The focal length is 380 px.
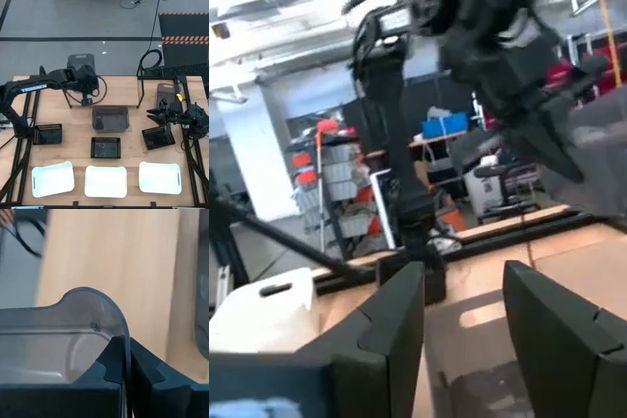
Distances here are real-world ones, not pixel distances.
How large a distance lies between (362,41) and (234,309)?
45.6 cm

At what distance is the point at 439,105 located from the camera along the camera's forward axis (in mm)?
3772

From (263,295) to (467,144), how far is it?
1.476 ft

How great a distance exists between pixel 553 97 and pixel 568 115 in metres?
0.023

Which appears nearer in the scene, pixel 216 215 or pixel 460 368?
pixel 460 368

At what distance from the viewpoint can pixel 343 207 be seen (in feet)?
8.451

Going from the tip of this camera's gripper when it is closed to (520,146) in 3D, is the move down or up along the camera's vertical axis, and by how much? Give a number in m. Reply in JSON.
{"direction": "up", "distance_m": 0.082}

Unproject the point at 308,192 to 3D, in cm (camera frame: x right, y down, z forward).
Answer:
(-71.1, -10.9, 244.4)

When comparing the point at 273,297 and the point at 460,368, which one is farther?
the point at 273,297

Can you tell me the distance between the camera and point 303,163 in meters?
2.452

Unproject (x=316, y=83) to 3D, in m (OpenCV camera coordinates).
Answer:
(-1.319, -1.638, 4.881)

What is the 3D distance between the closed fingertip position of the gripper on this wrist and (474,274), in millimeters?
526

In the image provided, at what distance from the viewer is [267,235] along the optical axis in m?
0.679

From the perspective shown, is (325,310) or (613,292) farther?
(325,310)

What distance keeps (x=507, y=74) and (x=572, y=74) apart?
0.295 feet

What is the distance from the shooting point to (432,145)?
145.47 inches

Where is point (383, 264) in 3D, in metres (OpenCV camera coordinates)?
(-0.060, 0.098, 0.665)

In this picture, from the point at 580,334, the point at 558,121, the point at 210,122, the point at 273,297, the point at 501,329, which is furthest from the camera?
the point at 210,122

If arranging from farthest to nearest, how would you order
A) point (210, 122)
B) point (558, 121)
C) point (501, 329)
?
1. point (210, 122)
2. point (501, 329)
3. point (558, 121)

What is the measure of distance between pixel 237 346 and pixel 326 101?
4.826m

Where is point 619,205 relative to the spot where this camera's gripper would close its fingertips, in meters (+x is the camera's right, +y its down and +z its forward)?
(0.189, -0.023, 0.259)

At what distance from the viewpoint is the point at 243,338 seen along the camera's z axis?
1.553 ft

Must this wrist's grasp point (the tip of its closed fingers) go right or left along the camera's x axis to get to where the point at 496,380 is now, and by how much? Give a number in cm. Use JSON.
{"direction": "right", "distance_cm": 6.4}

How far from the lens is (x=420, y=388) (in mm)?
384

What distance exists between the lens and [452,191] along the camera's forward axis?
12.201ft

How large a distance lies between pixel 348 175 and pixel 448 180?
144.4 cm

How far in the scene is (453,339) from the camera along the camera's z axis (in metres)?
0.452
